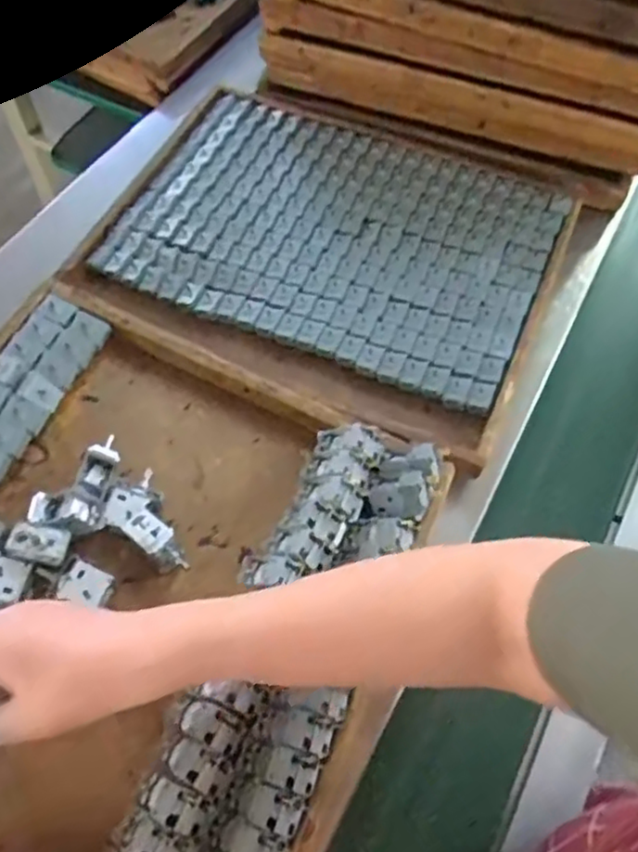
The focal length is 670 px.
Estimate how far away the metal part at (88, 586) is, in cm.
48.7
